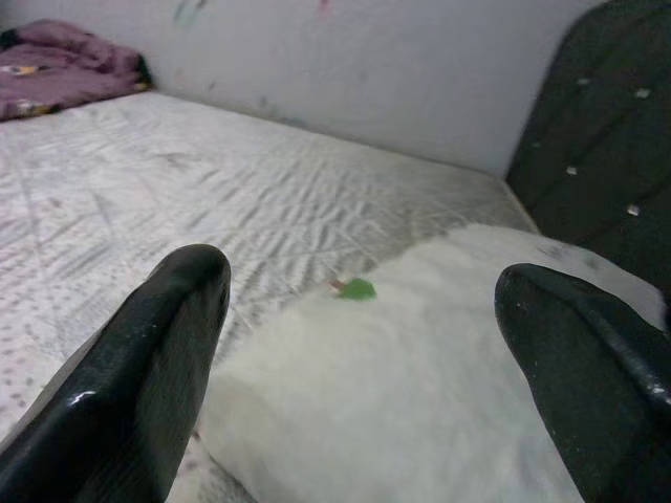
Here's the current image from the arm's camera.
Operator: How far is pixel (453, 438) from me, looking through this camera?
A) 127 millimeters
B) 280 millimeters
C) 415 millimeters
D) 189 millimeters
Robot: B
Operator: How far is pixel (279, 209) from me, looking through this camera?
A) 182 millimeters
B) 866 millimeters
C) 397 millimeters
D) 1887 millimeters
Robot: B
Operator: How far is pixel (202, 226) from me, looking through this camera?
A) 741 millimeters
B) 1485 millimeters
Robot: A
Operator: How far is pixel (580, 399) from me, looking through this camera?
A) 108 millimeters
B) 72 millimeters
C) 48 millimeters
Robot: B
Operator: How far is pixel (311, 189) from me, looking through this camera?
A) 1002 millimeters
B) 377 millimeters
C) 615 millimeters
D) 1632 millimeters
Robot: A
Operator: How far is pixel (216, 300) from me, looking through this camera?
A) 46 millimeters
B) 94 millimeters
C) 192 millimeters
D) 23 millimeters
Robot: B
